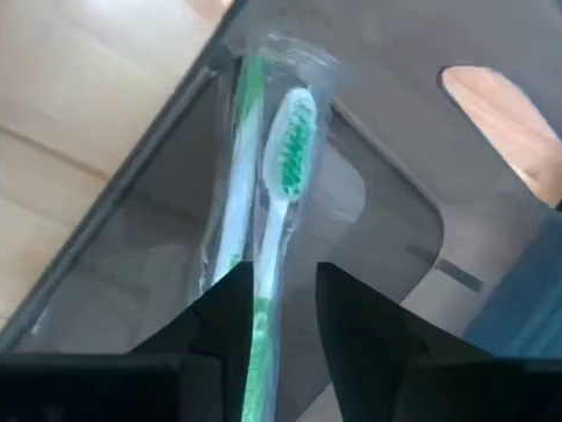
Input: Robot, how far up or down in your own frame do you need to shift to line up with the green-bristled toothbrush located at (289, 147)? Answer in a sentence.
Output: Nudge it 3.3cm up.
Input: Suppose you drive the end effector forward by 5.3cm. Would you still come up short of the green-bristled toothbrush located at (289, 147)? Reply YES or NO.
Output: NO.
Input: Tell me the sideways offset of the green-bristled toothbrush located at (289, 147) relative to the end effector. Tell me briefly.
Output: Roughly 0.2cm to the right.
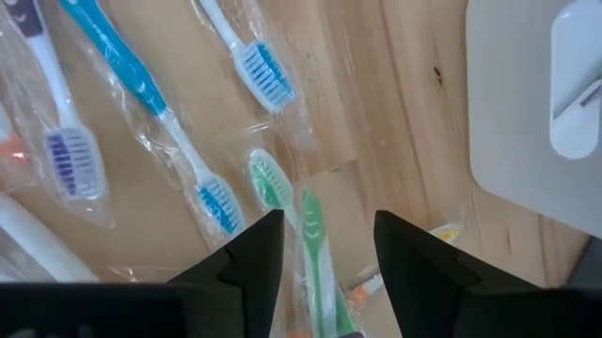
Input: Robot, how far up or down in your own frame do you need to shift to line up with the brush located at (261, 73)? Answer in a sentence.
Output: Nudge it 4.8cm up.
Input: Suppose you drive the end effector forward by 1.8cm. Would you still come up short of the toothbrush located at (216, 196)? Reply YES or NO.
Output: YES.
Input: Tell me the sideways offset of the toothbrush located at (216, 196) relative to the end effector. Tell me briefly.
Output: Roughly 4.8cm to the left.
